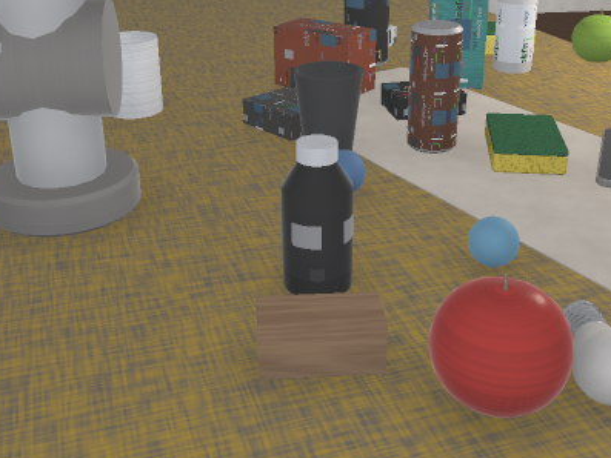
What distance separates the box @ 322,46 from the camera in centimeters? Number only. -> 100.5
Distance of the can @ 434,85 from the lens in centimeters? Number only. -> 80.9
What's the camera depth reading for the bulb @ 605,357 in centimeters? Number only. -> 46.9
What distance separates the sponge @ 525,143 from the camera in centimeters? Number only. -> 79.9
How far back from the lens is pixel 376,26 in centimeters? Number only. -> 112.8
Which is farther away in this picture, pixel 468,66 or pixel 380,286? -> pixel 468,66
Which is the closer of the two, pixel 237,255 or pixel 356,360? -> pixel 356,360
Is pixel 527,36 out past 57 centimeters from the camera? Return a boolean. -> True
